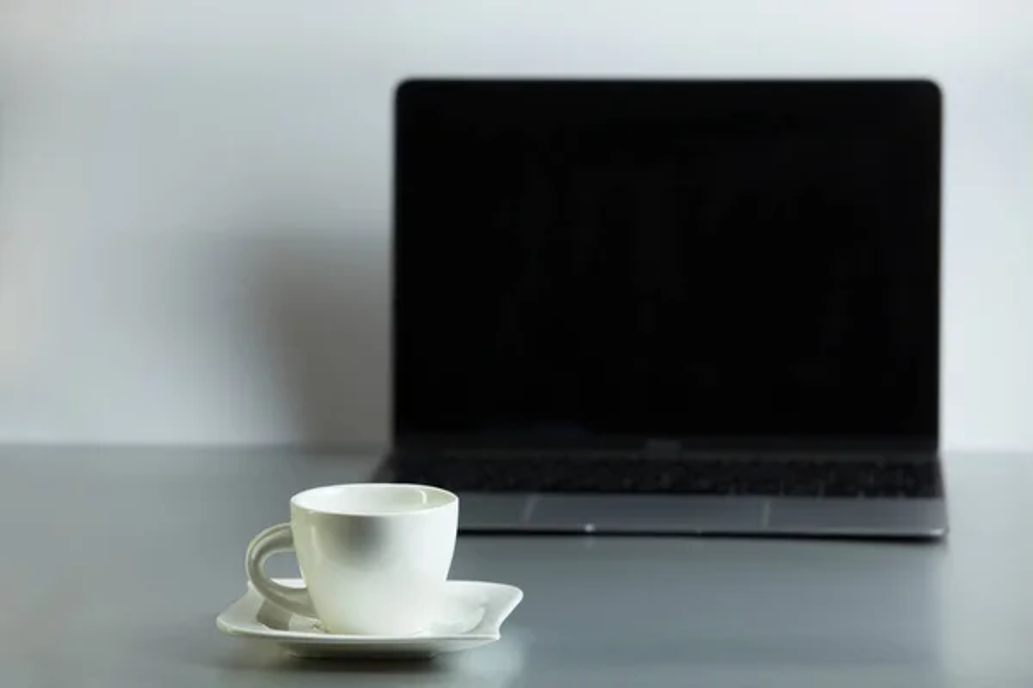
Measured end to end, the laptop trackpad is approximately 119 millimeters.
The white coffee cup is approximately 82 millimeters in width.
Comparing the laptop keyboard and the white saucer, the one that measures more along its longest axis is the laptop keyboard.
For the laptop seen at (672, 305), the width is 270 millimeters.
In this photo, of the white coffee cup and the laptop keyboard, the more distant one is the laptop keyboard.
